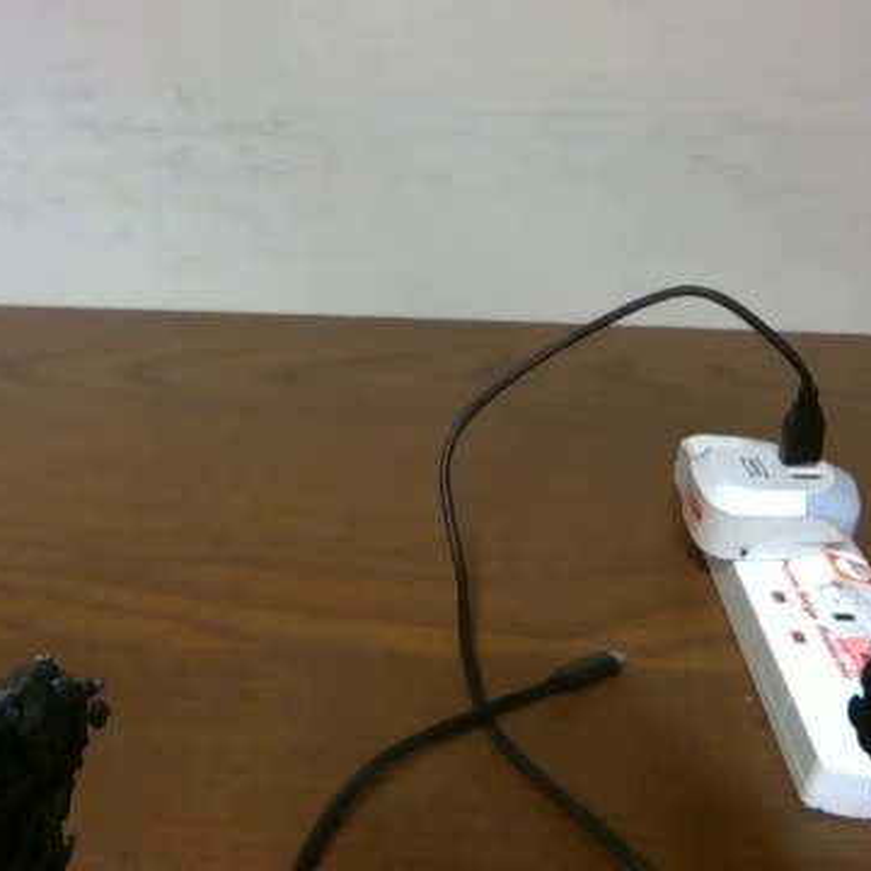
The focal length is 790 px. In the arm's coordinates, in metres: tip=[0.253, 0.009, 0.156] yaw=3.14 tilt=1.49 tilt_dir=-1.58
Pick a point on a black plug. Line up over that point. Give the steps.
Black plug: at (804, 419)
Going straight down, the gripper lands: below the picture
Offset right in the picture ≈ 0.155 m
Offset up in the picture ≈ 0.229 m
Picture right, in the arm's axes = (cos(yaw), sin(yaw)) = (cos(3.14), sin(3.14)) = (-1.000, 0.002)
Picture up, in the arm's axes = (-sin(yaw), cos(yaw)) = (-0.002, -1.000)
Move = offset right × picture right + offset up × picture up = 0.155 × (-1.000, 0.002) + 0.229 × (-0.002, -1.000) = (-0.155, -0.229) m
Target = tip + move = (0.253, 0.009) + (-0.155, -0.229) = (0.098, -0.220) m
Distance to move = √((-0.155)² + (-0.229)²) = 0.277 m
Already lined up (within 0.02 m)? 0.277 ≥ 0.02, so no
